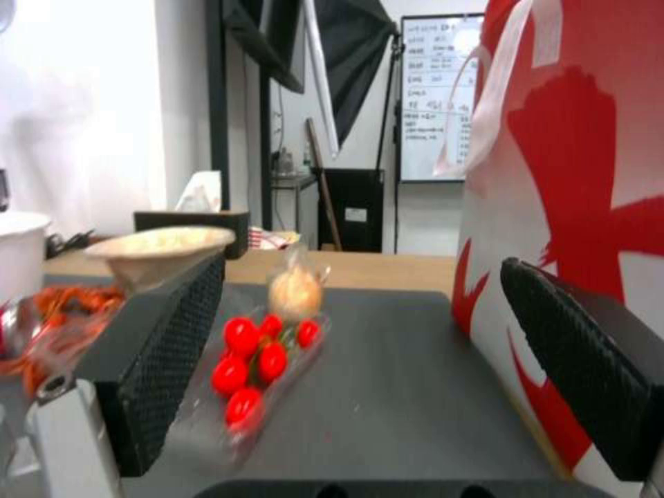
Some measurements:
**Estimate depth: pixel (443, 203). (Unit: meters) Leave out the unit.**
2.68

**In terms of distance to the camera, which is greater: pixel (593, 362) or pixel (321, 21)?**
pixel (321, 21)

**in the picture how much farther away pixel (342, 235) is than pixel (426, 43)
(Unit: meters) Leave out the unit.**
0.51

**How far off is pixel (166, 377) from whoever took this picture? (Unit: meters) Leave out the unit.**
0.08

